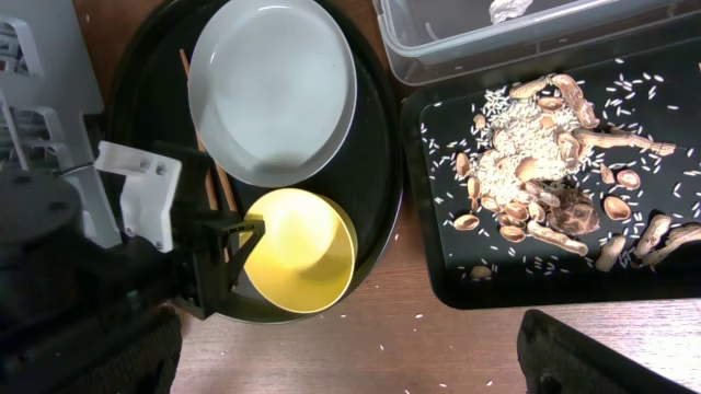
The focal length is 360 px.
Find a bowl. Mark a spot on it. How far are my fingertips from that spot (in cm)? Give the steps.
Where the fingertips would meet: at (346, 326), depth: about 9.5 cm
Bowl: at (300, 263), depth: about 38.0 cm
Ahead = object depth - fingertip depth = 38.0 - 9.5 = 28.5 cm
Right of the fingertips: about -5.0 cm
Down from the fingertips: about 3.7 cm
Total distance = sqrt(ahead^2 + right^2 + down^2) = sqrt(28.5^2 + (-5.0)^2 + 3.7^2) = 29.2 cm
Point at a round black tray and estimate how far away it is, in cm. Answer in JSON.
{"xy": [358, 180], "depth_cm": 34.9}
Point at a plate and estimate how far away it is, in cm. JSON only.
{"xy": [274, 91], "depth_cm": 36.3}
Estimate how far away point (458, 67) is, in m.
0.303
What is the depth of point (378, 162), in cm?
33.9
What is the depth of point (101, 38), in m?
0.433
